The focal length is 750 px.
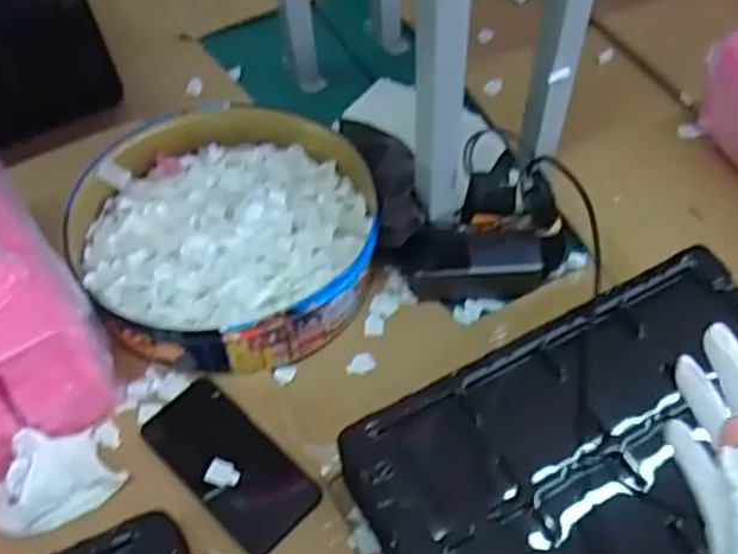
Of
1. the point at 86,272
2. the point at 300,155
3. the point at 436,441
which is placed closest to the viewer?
the point at 436,441

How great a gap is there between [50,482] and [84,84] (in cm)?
48.8

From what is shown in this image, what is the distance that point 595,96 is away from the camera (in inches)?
36.39

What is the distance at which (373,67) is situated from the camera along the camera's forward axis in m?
0.978

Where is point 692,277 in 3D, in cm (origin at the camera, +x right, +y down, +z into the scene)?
(28.6, 0.0, 65.7)

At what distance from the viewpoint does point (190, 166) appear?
84.6cm

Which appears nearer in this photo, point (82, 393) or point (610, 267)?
point (82, 393)

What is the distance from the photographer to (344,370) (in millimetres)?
726

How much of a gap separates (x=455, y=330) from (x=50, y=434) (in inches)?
15.25

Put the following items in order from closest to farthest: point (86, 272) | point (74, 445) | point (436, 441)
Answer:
point (436, 441) < point (74, 445) < point (86, 272)

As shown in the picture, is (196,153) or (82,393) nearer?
(82,393)

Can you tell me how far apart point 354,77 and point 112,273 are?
0.407 metres

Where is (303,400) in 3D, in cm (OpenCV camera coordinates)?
(-6.2, 11.7, 70.7)

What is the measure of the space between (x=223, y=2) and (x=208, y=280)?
1.922ft

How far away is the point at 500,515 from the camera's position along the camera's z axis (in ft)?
1.822

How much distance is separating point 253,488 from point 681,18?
860mm

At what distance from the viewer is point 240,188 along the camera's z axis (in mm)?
813

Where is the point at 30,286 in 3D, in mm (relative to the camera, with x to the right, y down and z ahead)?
(-275, 8, 622)

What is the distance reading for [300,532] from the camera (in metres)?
0.631

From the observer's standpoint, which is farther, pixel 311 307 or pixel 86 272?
pixel 86 272

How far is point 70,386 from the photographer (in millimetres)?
654

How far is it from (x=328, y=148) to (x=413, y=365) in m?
0.279

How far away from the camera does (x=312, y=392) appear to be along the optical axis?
71.4 centimetres
